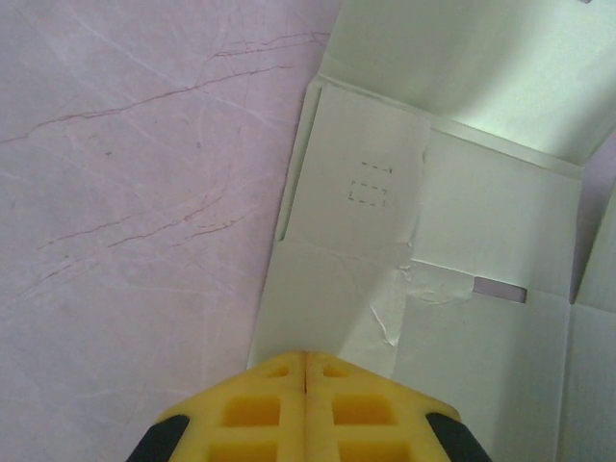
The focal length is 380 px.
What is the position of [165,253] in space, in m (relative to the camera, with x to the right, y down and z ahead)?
(-0.033, 0.005, 0.091)

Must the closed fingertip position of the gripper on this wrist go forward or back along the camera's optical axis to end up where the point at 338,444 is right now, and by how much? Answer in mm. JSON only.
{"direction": "back", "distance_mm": 36}

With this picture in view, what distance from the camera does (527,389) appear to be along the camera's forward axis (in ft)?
0.40

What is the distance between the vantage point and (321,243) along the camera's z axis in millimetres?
101

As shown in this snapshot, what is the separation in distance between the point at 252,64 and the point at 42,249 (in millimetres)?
68

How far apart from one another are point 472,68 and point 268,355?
0.10m

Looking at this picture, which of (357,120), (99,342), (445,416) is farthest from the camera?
(357,120)

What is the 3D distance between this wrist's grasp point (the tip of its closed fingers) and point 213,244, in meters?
0.04

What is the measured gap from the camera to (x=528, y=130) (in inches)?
4.90

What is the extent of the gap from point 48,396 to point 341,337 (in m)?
0.07

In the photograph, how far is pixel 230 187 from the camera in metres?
0.10

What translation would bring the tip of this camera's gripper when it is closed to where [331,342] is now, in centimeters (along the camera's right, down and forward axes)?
(0.7, -0.6, 0.7)

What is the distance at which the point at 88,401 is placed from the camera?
0.08m

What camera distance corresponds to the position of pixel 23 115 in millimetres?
85

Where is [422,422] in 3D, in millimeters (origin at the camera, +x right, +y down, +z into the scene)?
(19, 31, 61)

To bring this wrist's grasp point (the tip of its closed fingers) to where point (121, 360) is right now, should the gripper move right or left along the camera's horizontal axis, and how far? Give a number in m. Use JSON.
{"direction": "left", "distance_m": 0.042}

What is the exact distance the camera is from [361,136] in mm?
108

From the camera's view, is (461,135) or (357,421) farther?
(461,135)

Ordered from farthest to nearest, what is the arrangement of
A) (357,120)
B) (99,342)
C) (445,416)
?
(357,120) → (99,342) → (445,416)

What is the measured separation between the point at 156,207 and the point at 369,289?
2.35 inches

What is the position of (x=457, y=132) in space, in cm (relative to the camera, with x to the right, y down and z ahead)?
(4.9, -3.2, 12.0)

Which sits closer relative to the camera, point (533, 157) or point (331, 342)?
point (331, 342)

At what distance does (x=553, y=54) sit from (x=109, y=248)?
0.13 meters

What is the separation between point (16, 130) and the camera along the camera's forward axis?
8.5 centimetres

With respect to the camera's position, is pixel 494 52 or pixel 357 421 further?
pixel 494 52

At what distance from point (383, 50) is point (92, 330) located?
10.5cm

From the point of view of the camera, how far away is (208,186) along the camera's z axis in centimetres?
9.5
